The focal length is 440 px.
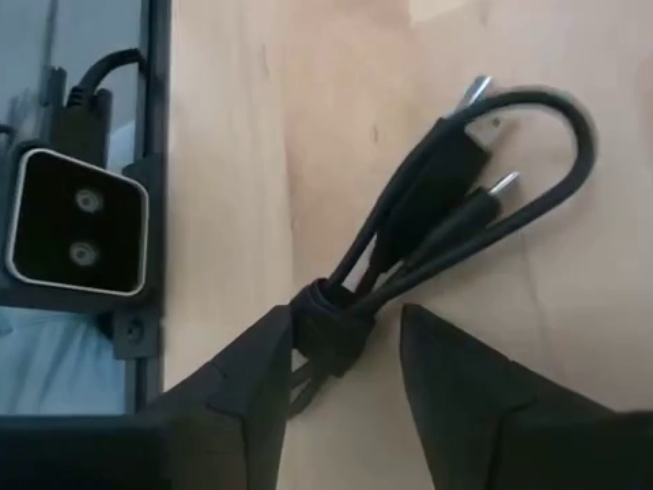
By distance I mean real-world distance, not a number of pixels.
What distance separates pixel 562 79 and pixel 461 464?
0.09 m

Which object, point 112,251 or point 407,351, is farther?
point 112,251

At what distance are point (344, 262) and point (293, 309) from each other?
0.02m

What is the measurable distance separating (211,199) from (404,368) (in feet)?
0.29

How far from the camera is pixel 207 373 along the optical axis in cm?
6.8

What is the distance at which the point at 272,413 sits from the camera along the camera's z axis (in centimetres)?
7.3

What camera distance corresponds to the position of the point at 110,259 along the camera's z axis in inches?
5.61

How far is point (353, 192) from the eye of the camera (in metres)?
0.13

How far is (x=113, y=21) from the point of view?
21.3 centimetres

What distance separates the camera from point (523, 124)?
108mm

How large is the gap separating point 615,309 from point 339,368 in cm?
6.1

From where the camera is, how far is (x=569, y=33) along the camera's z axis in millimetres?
107

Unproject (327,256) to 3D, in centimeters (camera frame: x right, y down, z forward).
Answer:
(0.0, 0.3, 12.7)

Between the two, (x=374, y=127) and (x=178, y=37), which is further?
(x=178, y=37)

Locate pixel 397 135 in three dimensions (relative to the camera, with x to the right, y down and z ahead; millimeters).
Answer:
(20, -30, 124)

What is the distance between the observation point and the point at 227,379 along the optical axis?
0.07m

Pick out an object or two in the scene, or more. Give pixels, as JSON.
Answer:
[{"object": "cable", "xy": [448, 191]}]

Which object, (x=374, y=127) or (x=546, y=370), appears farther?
(x=374, y=127)
